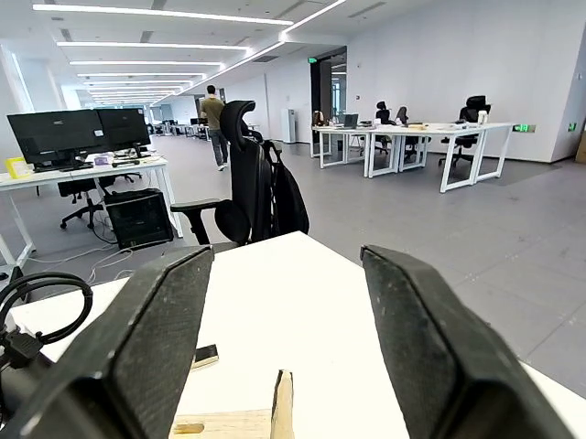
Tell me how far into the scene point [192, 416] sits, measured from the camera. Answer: about 12.0 inches
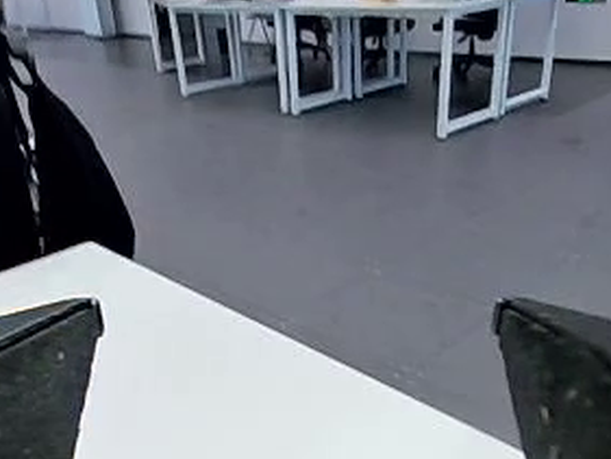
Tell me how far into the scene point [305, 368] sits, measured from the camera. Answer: about 21.1 inches
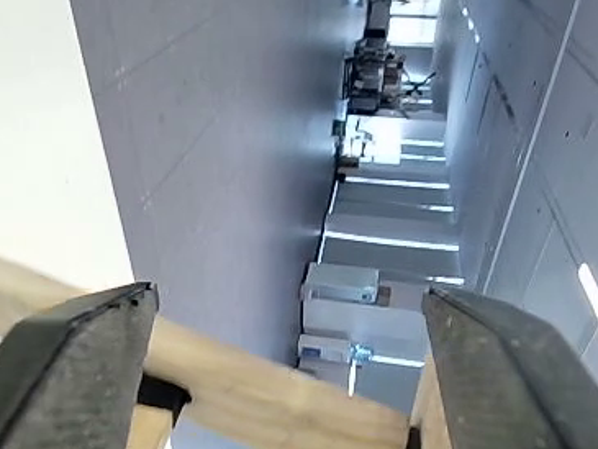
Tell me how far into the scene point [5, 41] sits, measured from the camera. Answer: about 10.3 inches
